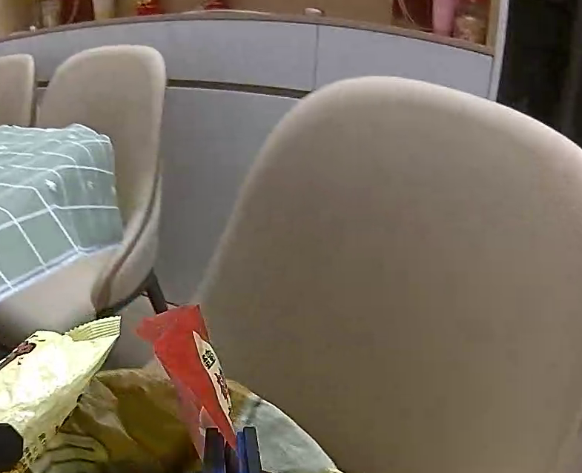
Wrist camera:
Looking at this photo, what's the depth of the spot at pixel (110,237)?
0.542 metres.
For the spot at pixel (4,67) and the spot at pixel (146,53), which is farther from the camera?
The spot at pixel (4,67).
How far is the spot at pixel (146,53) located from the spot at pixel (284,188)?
0.692 metres.
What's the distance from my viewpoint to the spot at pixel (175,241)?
1.426 metres.
